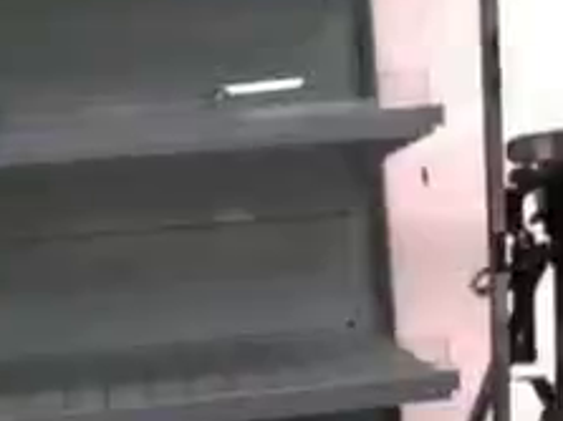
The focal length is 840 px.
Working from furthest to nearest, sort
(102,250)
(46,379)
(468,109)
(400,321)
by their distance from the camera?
(468,109)
(400,321)
(102,250)
(46,379)

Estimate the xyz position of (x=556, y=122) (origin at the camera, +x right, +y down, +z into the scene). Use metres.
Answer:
(0.566, -0.177, 1.816)

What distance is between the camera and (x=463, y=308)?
159.6cm

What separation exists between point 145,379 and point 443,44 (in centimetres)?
93.7

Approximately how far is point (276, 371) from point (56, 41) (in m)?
0.679

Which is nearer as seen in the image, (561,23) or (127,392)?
(127,392)

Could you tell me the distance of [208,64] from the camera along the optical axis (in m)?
1.485

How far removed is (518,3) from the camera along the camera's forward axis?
1.793 metres

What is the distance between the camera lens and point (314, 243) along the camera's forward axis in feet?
4.867

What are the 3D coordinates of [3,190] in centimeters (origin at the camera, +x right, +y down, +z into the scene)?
(-46.9, -3.4, 138.7)

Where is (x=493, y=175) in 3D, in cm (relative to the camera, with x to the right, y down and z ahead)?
(25.4, -4.0, 104.8)

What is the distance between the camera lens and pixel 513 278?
143.5 centimetres

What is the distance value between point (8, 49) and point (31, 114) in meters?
0.114

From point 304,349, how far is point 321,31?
0.566 meters

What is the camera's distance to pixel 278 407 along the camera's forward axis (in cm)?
110.3

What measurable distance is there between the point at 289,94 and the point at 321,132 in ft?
1.313

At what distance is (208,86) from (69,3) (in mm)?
272

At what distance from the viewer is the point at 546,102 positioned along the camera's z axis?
71.21 inches

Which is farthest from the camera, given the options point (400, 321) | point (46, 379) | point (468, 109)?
point (468, 109)

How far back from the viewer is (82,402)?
3.643 feet

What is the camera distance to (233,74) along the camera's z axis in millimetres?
1493

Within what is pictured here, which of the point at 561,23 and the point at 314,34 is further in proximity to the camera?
the point at 561,23

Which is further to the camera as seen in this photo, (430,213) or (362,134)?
(430,213)
